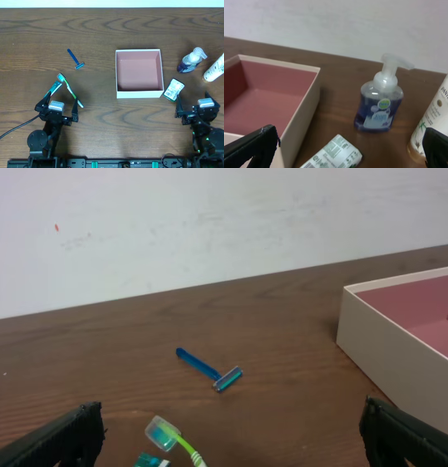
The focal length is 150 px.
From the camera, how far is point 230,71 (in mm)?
332

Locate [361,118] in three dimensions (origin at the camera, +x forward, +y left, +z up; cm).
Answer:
(29.9, -5.0, -6.9)

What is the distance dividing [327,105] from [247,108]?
176mm

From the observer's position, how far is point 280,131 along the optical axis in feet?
0.979

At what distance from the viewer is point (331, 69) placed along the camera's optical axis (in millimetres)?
518

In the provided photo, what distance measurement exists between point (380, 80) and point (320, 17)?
0.400 metres

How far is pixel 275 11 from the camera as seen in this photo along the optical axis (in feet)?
1.862

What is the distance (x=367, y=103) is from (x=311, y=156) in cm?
13.2

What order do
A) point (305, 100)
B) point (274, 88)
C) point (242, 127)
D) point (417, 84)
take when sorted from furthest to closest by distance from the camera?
point (417, 84) → point (274, 88) → point (242, 127) → point (305, 100)

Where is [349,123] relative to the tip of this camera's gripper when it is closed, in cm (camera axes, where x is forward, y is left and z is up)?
(23.4, -2.2, -5.2)

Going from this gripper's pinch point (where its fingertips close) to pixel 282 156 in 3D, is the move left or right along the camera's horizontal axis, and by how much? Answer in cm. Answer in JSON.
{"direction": "left", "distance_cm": 7.4}

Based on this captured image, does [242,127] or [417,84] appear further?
[417,84]

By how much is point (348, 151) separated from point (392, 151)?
95mm

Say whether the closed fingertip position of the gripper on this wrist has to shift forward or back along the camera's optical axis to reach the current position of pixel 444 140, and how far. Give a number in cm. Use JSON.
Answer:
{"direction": "back", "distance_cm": 2.4}

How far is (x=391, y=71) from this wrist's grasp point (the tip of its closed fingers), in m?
0.173

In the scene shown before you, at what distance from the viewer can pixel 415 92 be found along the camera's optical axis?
448 mm

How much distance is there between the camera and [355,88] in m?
0.439

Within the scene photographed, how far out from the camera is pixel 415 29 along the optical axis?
498 millimetres

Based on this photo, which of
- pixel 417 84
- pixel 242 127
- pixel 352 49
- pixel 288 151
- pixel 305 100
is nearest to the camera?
pixel 288 151

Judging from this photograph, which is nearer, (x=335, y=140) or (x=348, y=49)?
(x=335, y=140)

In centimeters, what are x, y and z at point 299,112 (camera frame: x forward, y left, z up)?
(22.5, 5.2, -4.1)

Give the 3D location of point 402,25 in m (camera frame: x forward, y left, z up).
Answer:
(0.501, -0.227, 0.200)

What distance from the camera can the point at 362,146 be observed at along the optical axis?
0.284 meters

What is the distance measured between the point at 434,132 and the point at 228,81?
1.234ft

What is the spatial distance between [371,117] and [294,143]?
0.142m

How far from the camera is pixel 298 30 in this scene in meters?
0.591
